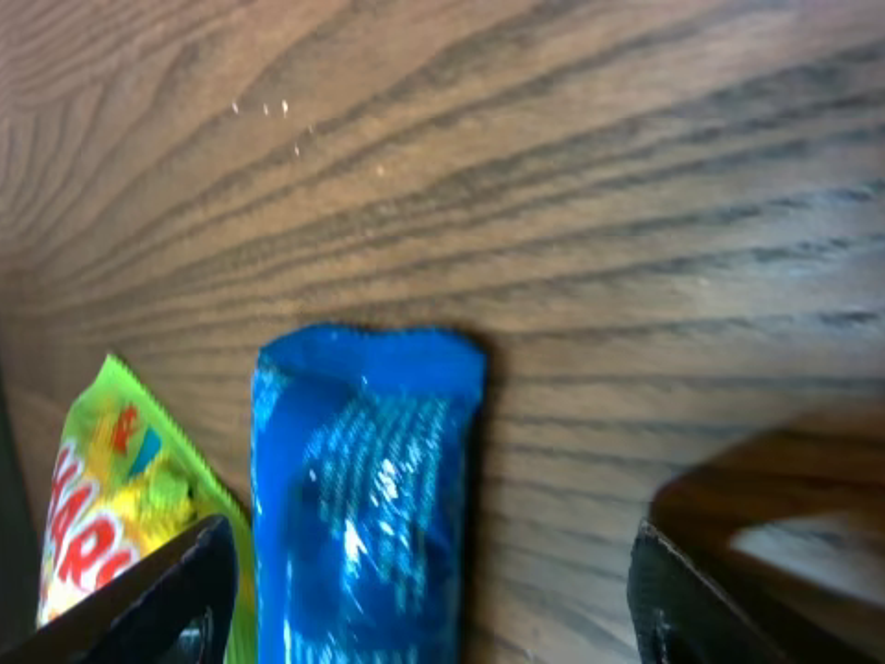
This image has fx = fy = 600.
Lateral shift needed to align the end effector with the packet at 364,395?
Left: 12 millimeters
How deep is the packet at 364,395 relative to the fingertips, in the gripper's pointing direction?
24 millimeters
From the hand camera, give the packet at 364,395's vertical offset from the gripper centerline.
Up: 14 millimeters
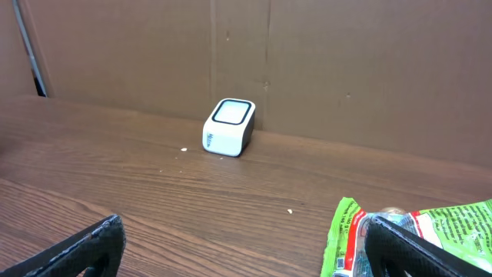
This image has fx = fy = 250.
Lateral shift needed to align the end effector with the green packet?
Right: 201 millimeters
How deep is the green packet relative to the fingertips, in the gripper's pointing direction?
108 millimeters
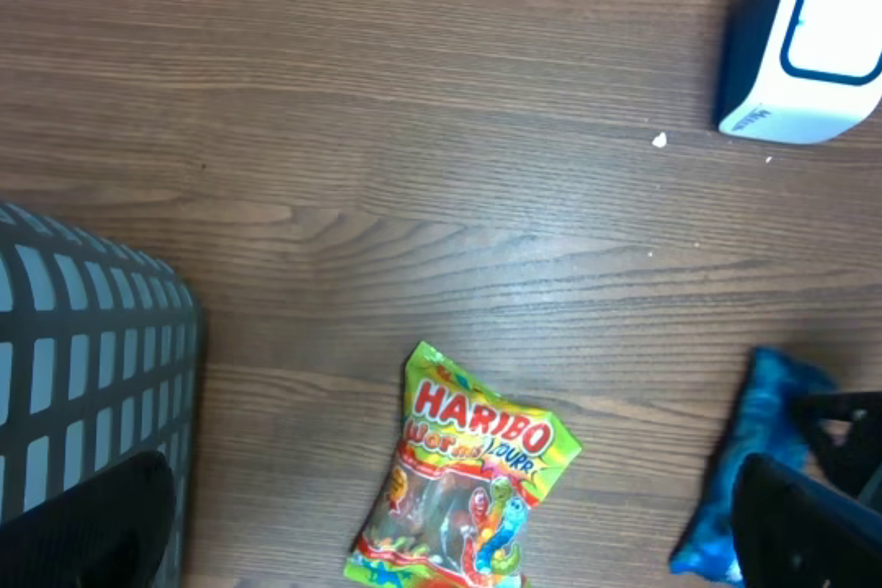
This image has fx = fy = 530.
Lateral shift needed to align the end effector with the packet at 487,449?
Right: 29 millimeters
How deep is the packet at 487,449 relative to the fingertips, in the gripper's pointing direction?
218 millimeters
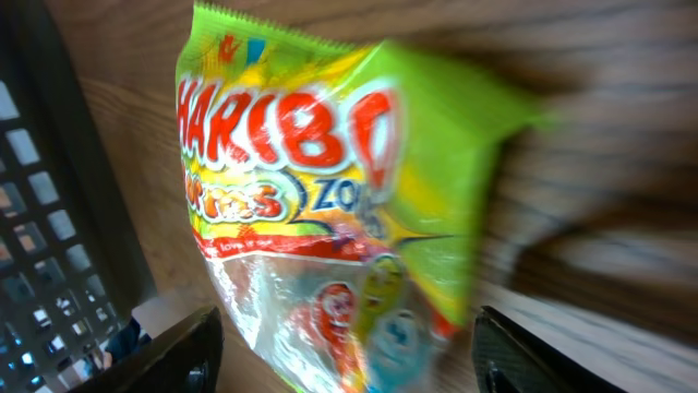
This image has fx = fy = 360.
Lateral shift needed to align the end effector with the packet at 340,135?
Left: 1 millimeter
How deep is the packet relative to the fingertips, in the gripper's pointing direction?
17 millimeters
